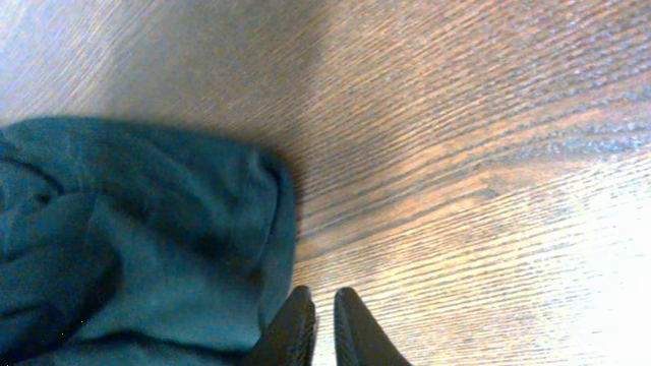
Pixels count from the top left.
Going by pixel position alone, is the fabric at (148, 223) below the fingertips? no
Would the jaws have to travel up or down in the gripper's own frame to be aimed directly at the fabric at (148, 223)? down
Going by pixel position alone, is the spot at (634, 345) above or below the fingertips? below
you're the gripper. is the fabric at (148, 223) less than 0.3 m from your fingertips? yes
